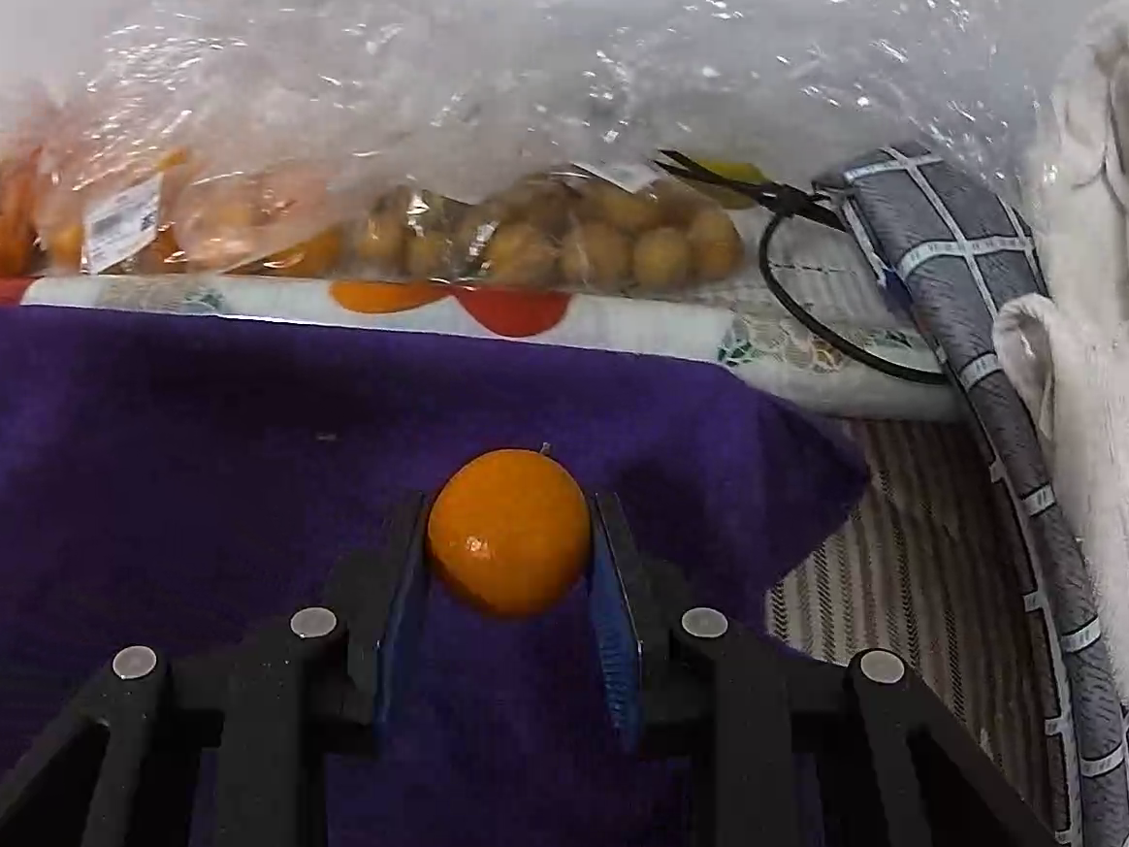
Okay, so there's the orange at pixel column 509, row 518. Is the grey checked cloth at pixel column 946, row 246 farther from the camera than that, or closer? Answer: farther
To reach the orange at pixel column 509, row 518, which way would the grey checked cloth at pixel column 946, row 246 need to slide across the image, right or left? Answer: left
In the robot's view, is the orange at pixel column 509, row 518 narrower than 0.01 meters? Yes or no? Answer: no
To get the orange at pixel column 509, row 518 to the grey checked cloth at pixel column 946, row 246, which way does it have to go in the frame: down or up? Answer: up
